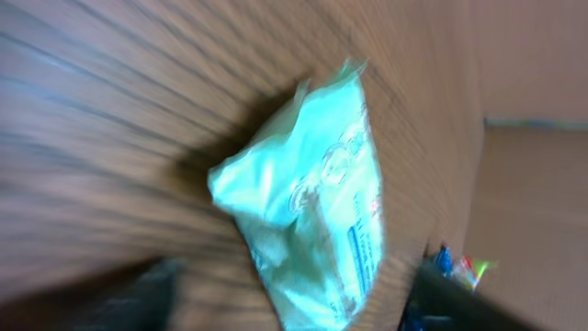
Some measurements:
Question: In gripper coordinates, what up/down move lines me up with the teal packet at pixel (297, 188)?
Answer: up: 2.5 cm

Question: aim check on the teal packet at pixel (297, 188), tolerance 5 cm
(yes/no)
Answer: yes

